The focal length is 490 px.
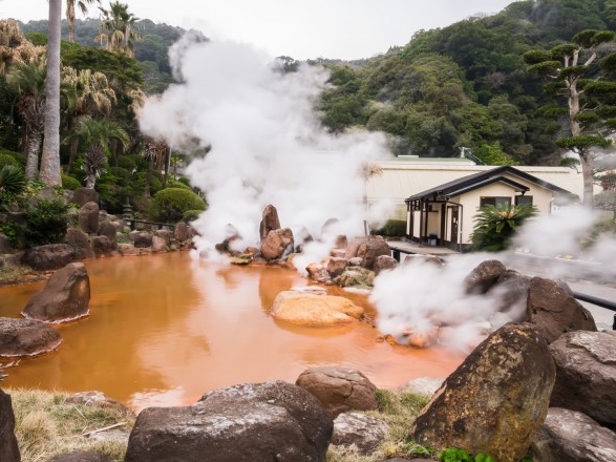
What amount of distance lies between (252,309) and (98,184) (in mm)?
19742

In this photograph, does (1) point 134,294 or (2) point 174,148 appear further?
(2) point 174,148

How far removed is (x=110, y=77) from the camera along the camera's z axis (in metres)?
32.1

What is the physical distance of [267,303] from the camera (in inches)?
457

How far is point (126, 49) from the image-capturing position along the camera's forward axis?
41929mm

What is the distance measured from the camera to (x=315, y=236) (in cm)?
2128

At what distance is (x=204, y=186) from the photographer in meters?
26.2

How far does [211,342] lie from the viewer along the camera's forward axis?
8.28 m

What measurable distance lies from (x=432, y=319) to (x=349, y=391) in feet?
14.1

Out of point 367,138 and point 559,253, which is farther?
point 367,138

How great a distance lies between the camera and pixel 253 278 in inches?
613

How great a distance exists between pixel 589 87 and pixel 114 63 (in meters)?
27.6

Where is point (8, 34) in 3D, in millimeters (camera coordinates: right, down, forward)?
(-17374, -11430, 27460)

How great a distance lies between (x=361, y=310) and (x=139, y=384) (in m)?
5.22

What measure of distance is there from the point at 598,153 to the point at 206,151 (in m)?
22.8

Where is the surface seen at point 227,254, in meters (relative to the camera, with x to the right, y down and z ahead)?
(-3.40, 0.99, 20.32)

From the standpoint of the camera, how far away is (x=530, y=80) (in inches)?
2033

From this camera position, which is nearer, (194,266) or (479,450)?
(479,450)

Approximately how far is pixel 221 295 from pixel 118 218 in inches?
528

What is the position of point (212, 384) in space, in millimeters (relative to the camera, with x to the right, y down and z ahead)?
(-1263, 2029, 6373)

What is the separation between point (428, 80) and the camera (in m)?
49.1

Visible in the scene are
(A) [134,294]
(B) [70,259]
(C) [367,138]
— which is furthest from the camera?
(C) [367,138]

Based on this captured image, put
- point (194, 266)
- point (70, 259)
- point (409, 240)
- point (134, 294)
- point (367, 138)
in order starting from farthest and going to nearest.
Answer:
point (367, 138) → point (409, 240) → point (194, 266) → point (70, 259) → point (134, 294)
